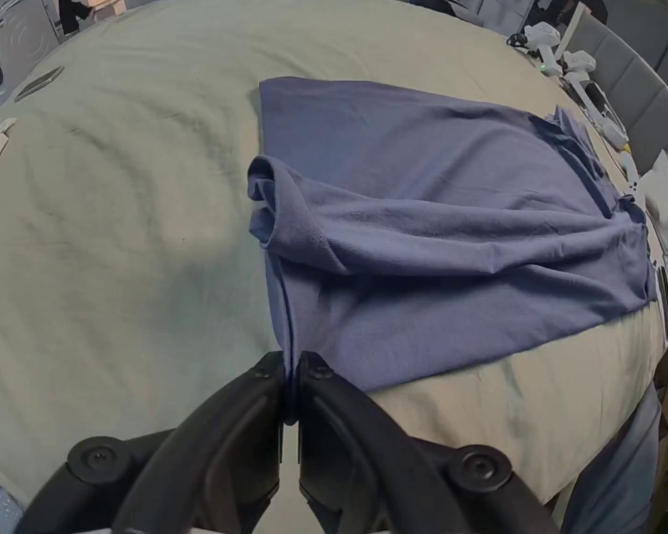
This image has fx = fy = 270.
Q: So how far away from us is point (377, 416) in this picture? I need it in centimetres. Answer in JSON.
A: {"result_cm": 7.1}
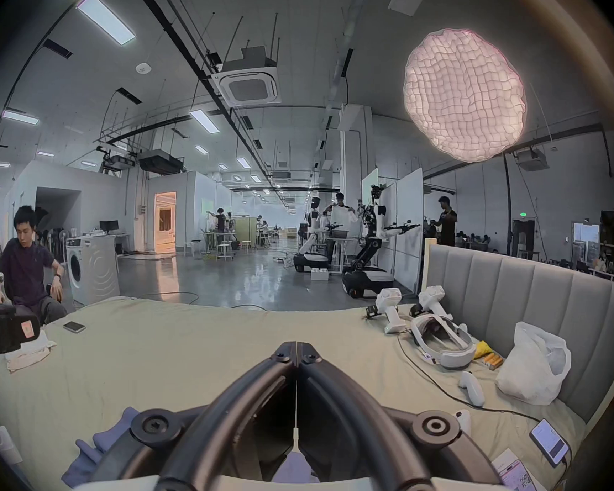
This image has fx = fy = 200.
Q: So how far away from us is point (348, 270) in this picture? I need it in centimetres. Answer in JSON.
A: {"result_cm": 280.8}
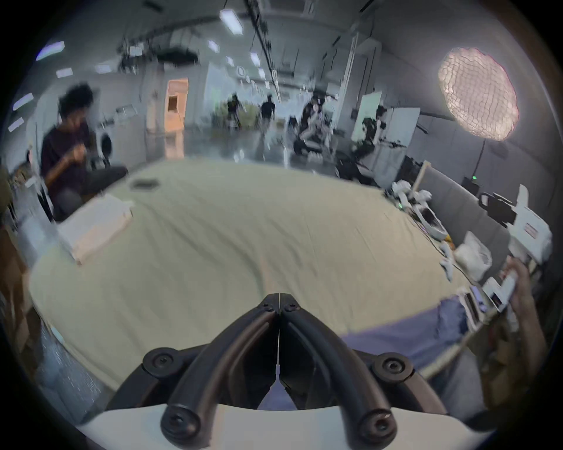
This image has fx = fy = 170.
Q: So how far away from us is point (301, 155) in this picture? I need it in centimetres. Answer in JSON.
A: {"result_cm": 375.9}
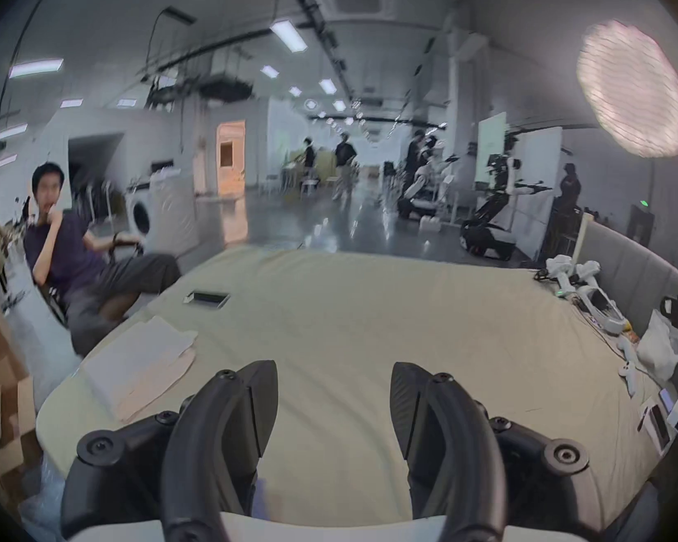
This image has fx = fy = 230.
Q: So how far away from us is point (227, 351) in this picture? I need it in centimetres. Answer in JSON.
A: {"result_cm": 49.3}
